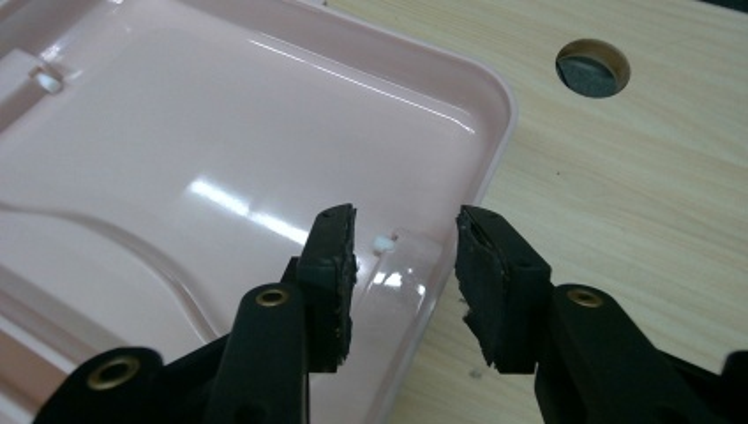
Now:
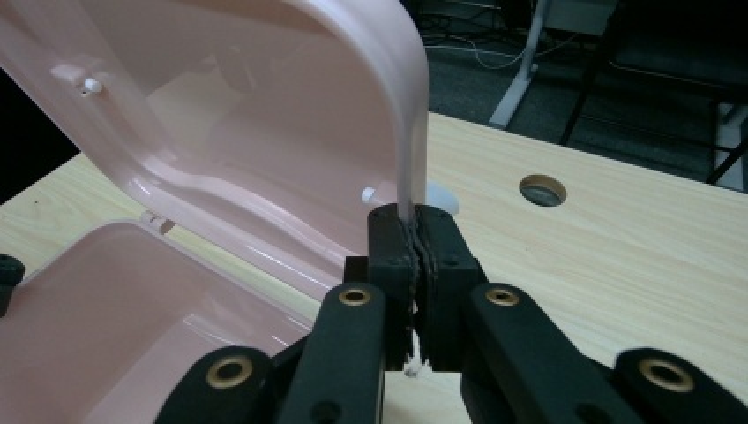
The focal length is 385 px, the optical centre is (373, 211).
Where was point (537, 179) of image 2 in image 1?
[584, 47]
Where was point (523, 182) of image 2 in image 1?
[561, 54]
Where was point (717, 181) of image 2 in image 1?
out of view
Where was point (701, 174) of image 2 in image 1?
out of view
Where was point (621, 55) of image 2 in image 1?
out of view
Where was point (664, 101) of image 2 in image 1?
out of view
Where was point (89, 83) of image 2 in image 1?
out of view
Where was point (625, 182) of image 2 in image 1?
[730, 48]
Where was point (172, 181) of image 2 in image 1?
out of view
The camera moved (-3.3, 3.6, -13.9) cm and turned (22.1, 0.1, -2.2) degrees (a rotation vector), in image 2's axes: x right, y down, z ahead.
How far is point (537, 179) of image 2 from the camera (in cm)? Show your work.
In image 1: (584, 47)
Lens distortion: small
Corrected for the turn = (584, 47) rotated by (-22.1, -0.1, 2.2) degrees = (570, 212)
Parallax in x = 570 - 537 = 33 px
Pixels from centre = 570 - 373 = 197 px
Depth = (focal length · move right - pixels from centre · move ahead) / parallax = (385 · (-3.3) - 197 · (-13.9)) / 33 = (-1270.5 - (-2738.3)) / 33 = 1467.8 / 33 = 44.5 cm
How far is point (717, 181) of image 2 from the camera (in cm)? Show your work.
In image 1: out of view, so can't triangulate
Depth by eye ≈ 116.7 cm
